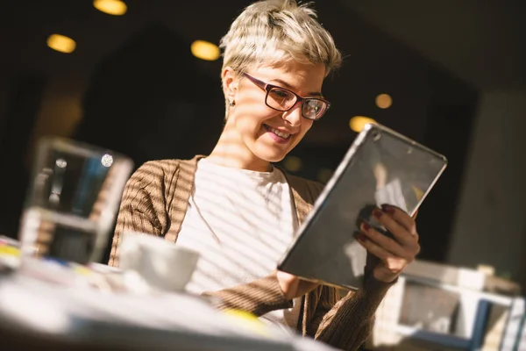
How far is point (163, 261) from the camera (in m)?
0.755
